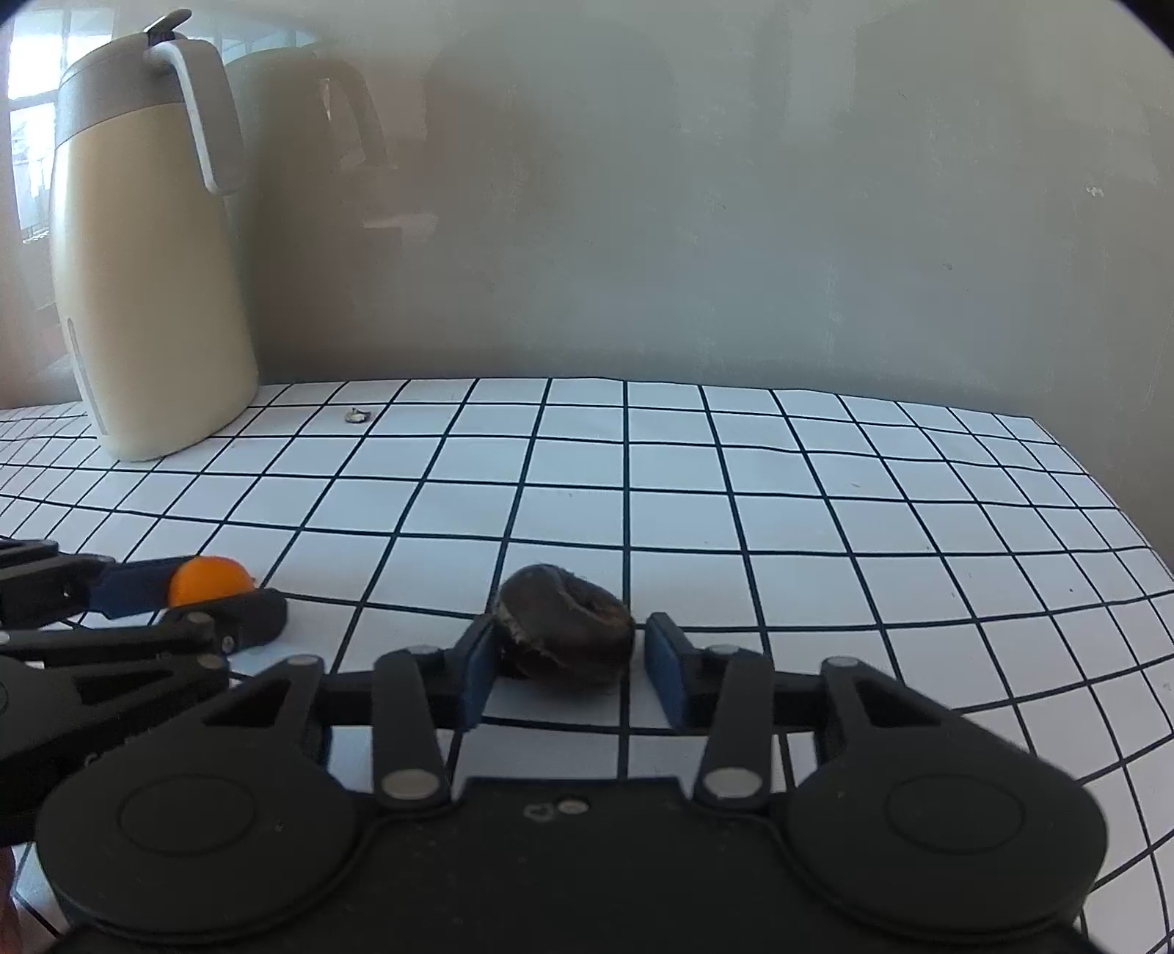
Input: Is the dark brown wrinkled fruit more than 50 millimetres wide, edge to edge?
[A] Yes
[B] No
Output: [B] No
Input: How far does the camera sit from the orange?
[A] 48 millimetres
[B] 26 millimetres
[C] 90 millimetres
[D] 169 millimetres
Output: [D] 169 millimetres
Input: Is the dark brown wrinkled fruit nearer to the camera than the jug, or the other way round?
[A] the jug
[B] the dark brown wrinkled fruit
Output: [B] the dark brown wrinkled fruit
